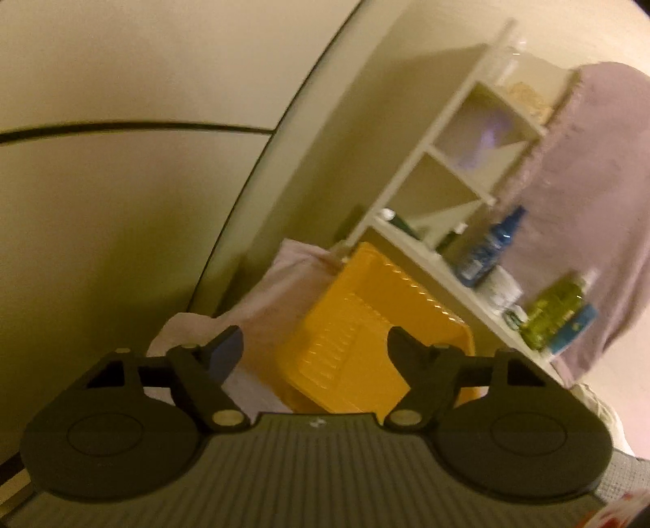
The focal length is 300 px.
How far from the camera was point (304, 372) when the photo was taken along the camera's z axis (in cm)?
26.9

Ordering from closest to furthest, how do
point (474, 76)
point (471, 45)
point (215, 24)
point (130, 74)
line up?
point (130, 74) < point (215, 24) < point (474, 76) < point (471, 45)

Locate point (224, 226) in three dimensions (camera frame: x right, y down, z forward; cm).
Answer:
(-18.7, -6.1, 57.6)

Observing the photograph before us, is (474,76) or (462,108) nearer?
(474,76)

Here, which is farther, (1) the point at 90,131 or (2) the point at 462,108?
(2) the point at 462,108

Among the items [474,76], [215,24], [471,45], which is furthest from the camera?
[471,45]

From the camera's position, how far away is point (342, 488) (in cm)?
3.9

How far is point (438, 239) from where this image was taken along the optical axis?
1.569ft

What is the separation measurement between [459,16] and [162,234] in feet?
1.944

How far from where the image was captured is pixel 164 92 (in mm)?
242

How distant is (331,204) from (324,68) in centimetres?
24.0

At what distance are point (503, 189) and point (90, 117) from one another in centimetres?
53.4

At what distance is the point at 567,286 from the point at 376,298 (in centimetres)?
34.6

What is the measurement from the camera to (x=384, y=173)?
489mm

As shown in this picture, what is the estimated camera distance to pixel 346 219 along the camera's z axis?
1.774ft

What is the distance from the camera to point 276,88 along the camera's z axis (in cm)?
38.4

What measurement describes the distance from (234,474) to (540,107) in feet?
1.558

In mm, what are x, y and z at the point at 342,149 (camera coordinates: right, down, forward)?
(39, -186, 499)

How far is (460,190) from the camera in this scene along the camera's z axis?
1.449 ft

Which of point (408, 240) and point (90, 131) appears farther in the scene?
point (408, 240)

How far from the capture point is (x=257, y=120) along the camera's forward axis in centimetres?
40.9

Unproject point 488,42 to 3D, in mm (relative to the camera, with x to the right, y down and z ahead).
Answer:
(279, -354, 347)

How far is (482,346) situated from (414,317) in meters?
0.214
